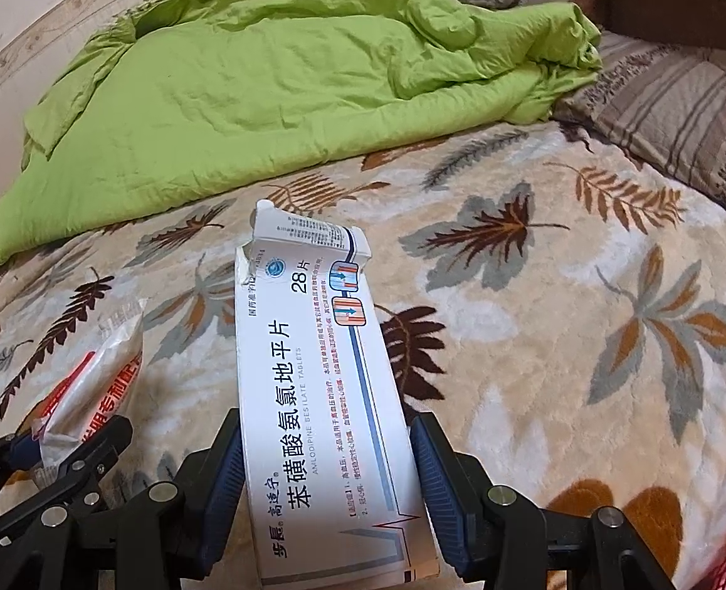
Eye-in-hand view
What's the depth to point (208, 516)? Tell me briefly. Relative to the camera, point (208, 516) sits at a depth of 68 mm.
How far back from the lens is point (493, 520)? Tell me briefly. The range from the camera to point (493, 520) is 70 mm.
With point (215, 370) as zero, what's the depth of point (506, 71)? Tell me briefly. Taking point (215, 370) as the reference, point (506, 71) is farther away by 240 mm.
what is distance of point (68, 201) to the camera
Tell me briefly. Along the camera's viewing axis, point (68, 201) is 514 mm out.
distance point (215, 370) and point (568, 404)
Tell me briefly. A straight line from point (215, 370) to point (568, 404) would be 233 mm long.
